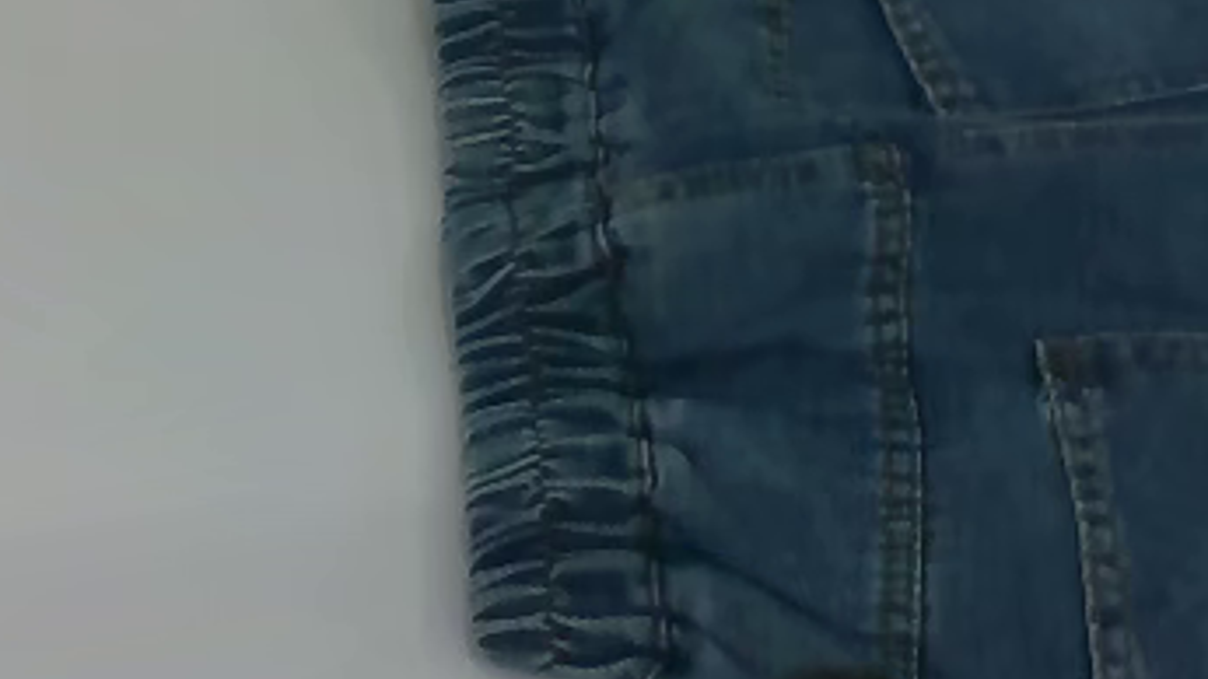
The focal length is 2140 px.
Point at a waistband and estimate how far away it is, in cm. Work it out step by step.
Location: (537, 288)
Endpoints: (448, 285), (619, 266)
Apparent span = sqrt((619 - 448)^2 + (285 - 266)^2) = 172 px
Real span: about 4.2 cm
Distance = focal length * real span / apparent span = 2140 * 4.2 / 172 = 52.3 cm
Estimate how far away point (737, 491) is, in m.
0.491
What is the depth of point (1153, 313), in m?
0.522
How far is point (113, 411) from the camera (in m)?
0.520
